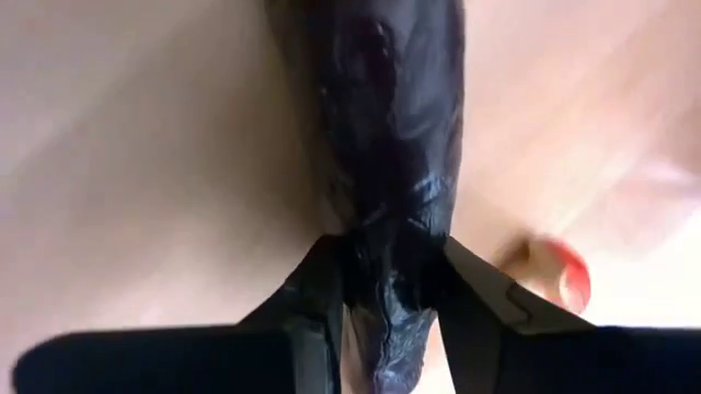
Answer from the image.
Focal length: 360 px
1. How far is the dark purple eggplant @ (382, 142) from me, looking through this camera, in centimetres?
About 7.7 centimetres.
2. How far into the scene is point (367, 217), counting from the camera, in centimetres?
About 8.4 centimetres.
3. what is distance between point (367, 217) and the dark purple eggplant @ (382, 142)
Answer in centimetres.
About 1.8 centimetres.
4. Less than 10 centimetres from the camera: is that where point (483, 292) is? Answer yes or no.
Yes.
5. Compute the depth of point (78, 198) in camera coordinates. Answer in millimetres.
About 98 millimetres.
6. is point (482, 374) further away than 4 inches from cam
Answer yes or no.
No.
